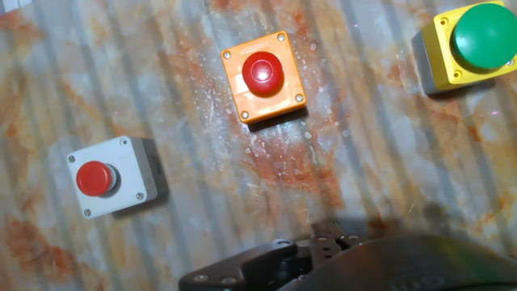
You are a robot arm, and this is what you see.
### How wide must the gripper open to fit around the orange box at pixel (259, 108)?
About 7.0 centimeters.

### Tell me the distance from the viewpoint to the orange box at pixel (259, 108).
About 37.4 centimeters.

